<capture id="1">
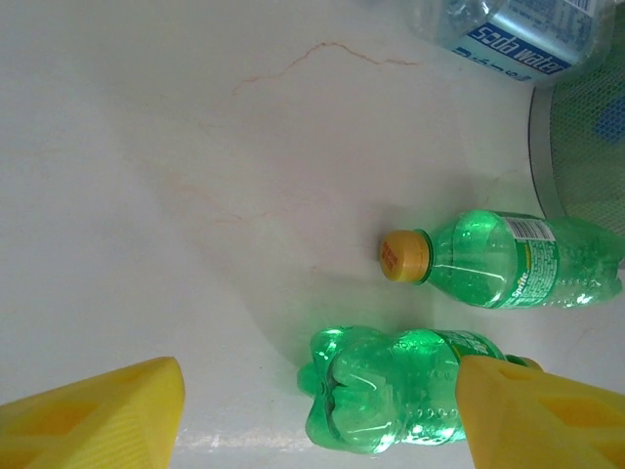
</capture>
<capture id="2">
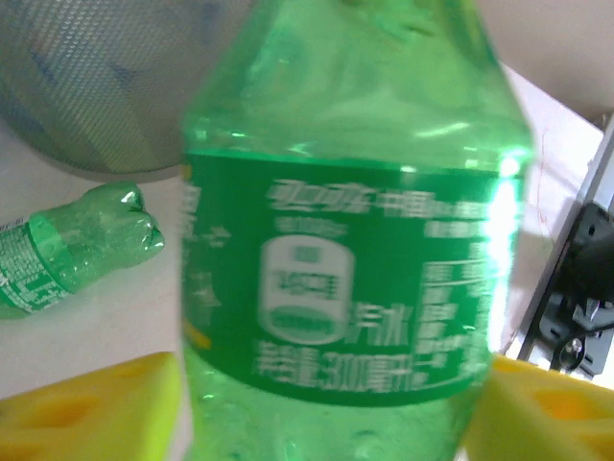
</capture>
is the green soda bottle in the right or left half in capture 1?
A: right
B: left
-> A
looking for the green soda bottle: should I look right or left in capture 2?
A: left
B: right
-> A
